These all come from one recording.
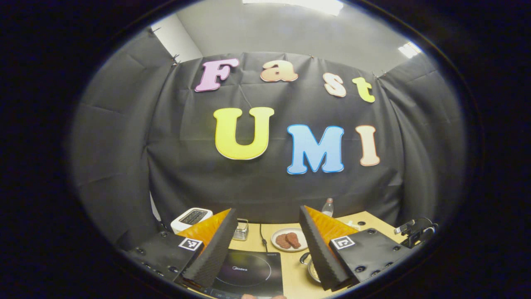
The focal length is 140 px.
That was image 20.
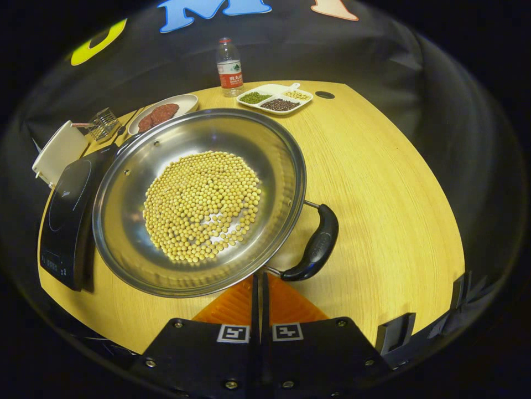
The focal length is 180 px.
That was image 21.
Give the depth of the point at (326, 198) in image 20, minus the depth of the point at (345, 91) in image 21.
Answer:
31 centimetres.
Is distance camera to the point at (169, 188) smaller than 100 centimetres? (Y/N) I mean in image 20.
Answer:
Y.
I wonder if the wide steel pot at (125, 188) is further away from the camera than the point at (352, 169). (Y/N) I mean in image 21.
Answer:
N.
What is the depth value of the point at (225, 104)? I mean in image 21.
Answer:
40 centimetres.
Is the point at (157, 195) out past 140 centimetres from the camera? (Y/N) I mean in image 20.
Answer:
N.
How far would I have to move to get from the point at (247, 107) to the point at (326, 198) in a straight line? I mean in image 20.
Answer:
80 centimetres.
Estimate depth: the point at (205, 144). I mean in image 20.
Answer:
70 centimetres.
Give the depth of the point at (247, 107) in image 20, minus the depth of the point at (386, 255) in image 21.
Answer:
55 centimetres.
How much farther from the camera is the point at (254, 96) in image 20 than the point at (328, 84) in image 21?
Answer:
28 centimetres.
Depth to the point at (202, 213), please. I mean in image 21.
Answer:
20 centimetres.
